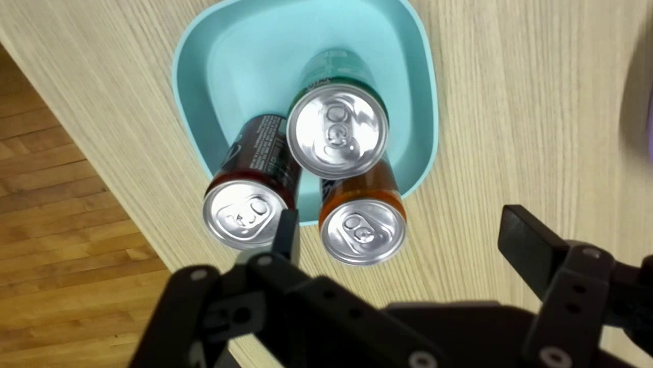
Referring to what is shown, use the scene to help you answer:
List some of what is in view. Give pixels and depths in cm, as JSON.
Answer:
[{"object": "dark red can", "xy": [246, 213], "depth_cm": 21.9}, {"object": "green can", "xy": [336, 130], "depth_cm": 19.7}, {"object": "orange can", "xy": [362, 233], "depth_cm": 22.9}, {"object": "teal plate", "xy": [242, 61], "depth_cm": 28.1}]

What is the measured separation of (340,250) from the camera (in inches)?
9.25

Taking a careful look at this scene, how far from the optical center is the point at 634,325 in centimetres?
11.4

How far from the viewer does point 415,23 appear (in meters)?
0.239

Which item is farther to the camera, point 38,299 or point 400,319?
point 38,299

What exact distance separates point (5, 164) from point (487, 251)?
138.8cm

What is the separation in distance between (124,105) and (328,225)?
19.9cm

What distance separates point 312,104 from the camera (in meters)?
0.191

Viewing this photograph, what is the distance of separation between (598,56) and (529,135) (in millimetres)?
72

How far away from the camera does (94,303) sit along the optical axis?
1.453 metres

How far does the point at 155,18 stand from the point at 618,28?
33.3cm

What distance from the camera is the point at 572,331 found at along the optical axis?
7.9 cm

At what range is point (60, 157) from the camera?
112.8 cm

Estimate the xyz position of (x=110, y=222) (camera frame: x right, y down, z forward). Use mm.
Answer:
(-726, 127, 1246)

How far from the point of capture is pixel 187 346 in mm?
83

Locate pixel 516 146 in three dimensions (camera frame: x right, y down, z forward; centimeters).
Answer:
(15.8, -3.1, 31.6)

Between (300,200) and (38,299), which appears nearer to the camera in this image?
(300,200)

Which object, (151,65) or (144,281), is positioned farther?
(144,281)
